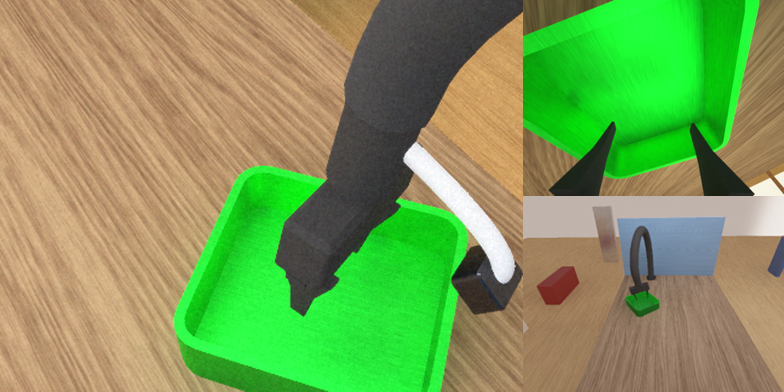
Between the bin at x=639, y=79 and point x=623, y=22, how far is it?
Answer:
59 millimetres
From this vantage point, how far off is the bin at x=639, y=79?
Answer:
143 millimetres
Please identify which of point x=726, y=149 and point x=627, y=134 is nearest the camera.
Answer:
Point x=627, y=134
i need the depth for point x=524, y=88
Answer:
97 millimetres
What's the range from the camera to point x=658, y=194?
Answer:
466 millimetres
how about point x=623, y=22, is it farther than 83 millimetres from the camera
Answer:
Yes
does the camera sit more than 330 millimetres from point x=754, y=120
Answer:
No
